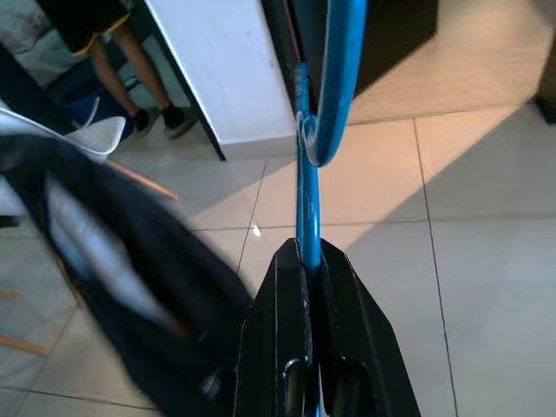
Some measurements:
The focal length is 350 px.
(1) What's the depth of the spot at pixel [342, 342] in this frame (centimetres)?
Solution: 6.5 centimetres
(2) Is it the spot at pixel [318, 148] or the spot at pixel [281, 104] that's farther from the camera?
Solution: the spot at pixel [281, 104]
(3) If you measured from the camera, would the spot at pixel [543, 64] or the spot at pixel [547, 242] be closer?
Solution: the spot at pixel [547, 242]
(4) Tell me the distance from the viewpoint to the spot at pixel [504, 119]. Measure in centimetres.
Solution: 97.0 centimetres
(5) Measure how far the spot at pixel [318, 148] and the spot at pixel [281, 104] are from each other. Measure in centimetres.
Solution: 105.3 centimetres
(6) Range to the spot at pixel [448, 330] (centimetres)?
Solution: 74.4 centimetres
